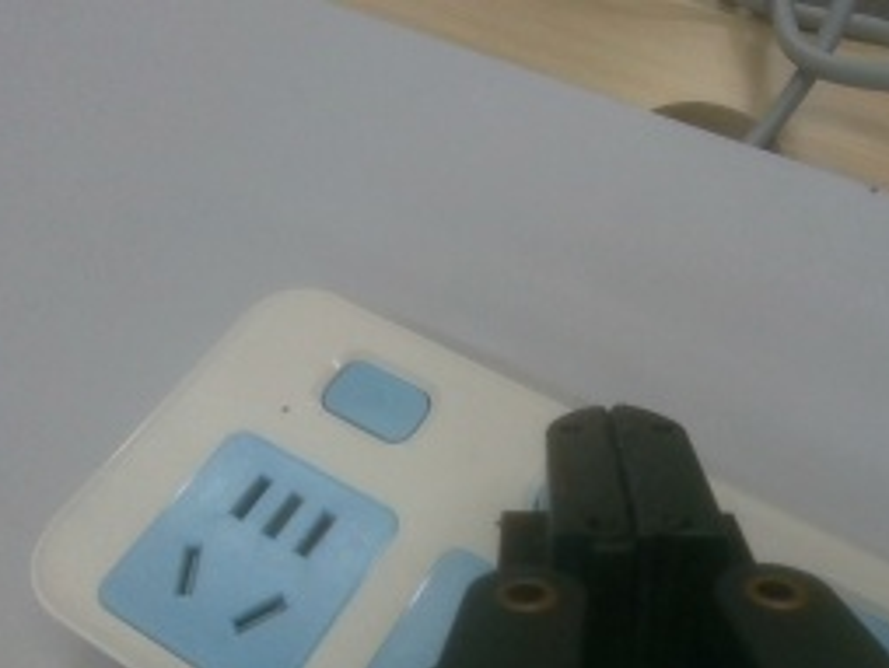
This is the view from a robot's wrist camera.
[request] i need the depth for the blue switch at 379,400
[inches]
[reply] about 5.2 inches
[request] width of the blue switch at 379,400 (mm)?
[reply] about 11 millimeters
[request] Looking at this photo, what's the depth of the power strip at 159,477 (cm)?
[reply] about 12.3 centimeters
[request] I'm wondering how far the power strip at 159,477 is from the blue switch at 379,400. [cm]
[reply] about 3.8 centimeters
